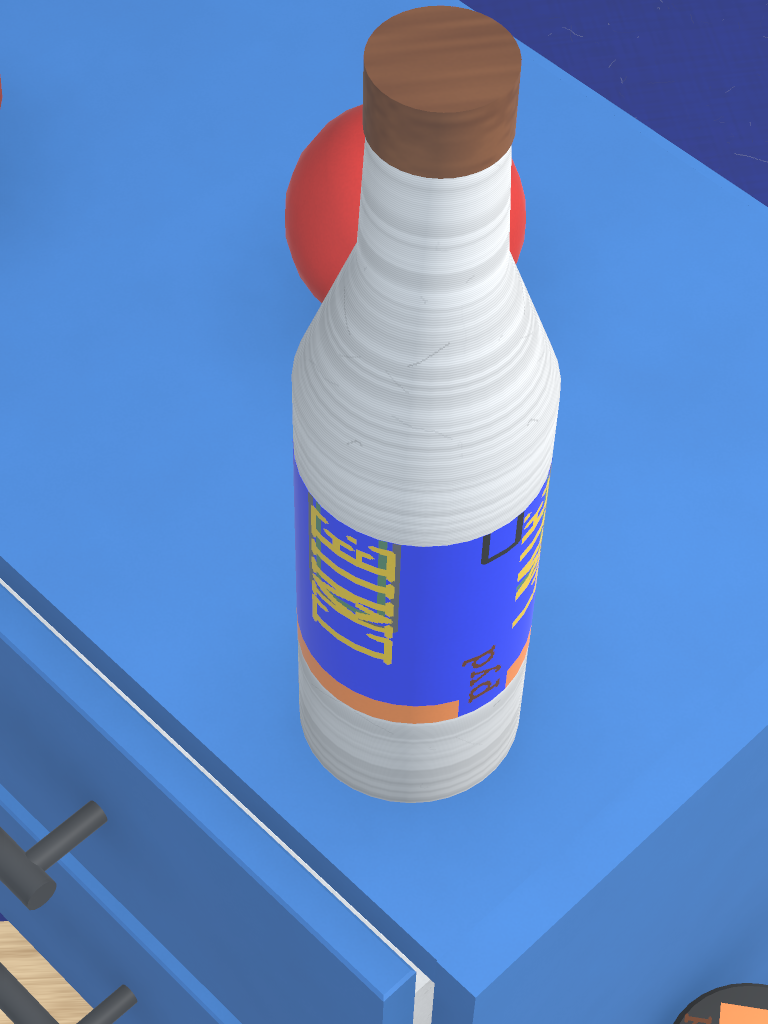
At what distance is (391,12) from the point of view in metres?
0.778

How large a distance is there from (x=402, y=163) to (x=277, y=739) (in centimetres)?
21.8

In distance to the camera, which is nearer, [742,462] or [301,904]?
[301,904]

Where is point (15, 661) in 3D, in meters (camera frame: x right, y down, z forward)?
(-0.106, 0.043, 0.640)

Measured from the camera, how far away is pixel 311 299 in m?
0.696

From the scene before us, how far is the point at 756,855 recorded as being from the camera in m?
0.691

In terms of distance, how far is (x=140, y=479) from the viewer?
65.2cm

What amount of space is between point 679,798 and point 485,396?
16.7cm

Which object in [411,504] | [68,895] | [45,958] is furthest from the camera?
[45,958]

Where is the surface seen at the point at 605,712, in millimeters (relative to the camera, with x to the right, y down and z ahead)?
(60, 55, 607)

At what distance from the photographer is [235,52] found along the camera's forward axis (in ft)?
2.506

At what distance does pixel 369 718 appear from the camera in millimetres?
559

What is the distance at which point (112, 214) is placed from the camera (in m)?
0.716

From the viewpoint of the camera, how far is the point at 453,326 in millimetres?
458

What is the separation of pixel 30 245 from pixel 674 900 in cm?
28.5

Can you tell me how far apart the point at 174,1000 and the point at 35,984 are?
0.134 metres

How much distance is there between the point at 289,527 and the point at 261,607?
0.095 feet

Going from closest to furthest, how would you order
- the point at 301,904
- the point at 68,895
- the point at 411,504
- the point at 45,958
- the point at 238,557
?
the point at 411,504, the point at 301,904, the point at 238,557, the point at 68,895, the point at 45,958

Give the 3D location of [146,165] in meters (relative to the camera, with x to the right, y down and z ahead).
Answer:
(-0.078, -0.113, 0.730)

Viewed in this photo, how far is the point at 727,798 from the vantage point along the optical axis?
0.621m

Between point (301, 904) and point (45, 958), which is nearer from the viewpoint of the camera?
point (301, 904)

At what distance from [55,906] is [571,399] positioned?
262mm

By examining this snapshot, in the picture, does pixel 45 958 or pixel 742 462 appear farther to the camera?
pixel 45 958
